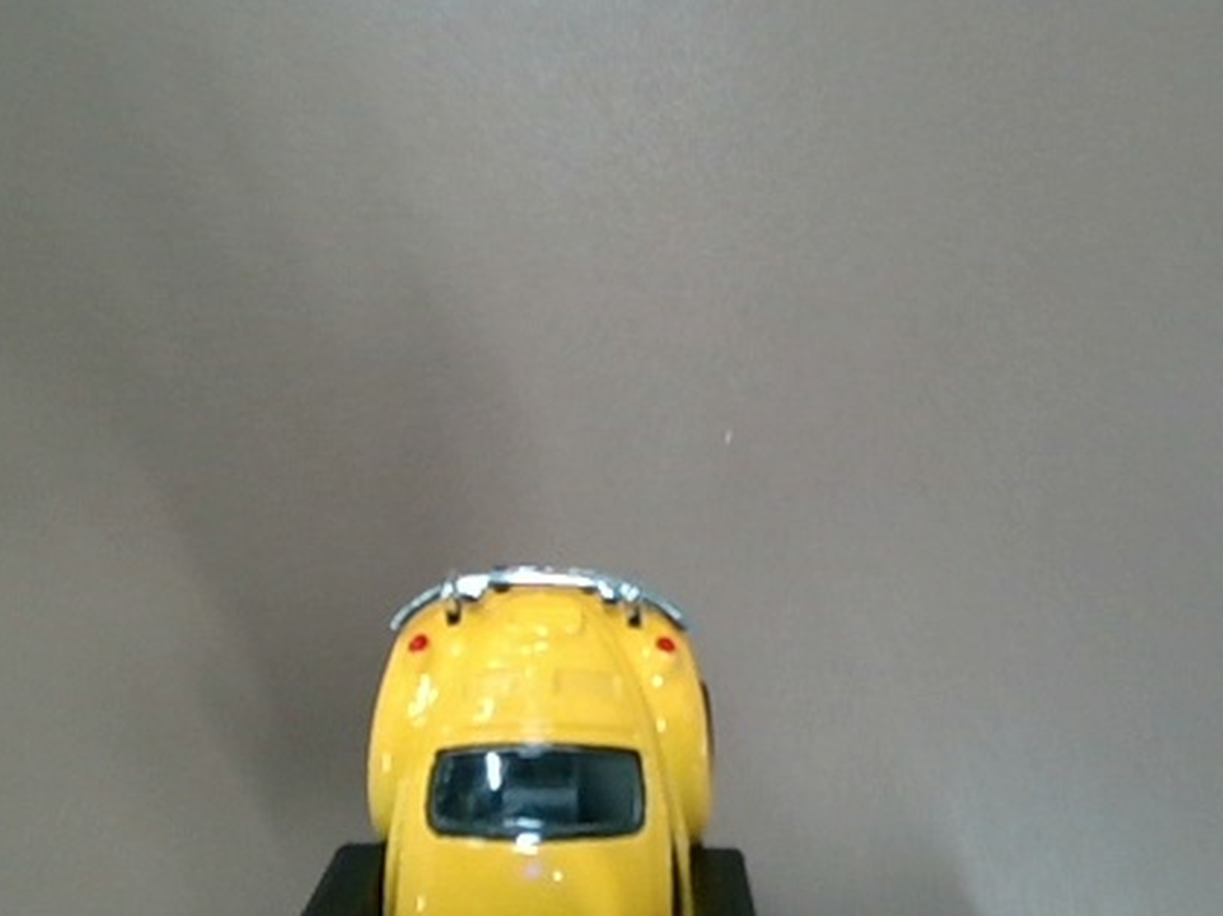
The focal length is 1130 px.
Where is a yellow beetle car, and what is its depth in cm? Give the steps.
Pixel: (538, 759)
Endpoints: (386, 882), (687, 882)
Apparent size = 687 − 386 = 301 px
True size ≈ 4.0 cm
Depth = focal length × true size ÷ apparent size = 1130 × 4.0 ÷ 301 = 15.0 cm
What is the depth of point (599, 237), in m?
0.237
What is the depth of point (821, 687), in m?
0.249
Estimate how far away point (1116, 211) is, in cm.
24.3
